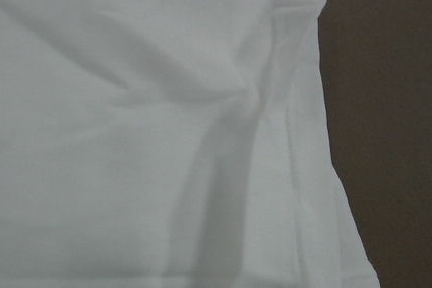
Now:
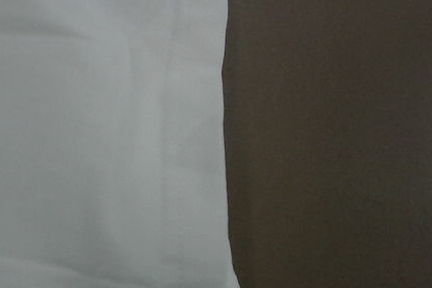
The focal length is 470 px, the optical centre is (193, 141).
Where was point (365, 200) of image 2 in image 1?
out of view
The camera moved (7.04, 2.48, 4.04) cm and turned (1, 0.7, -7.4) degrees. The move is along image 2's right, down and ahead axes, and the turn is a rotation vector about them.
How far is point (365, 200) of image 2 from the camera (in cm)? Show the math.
In image 1: out of view, so can't triangulate
Estimated depth ≈ 23.4 cm
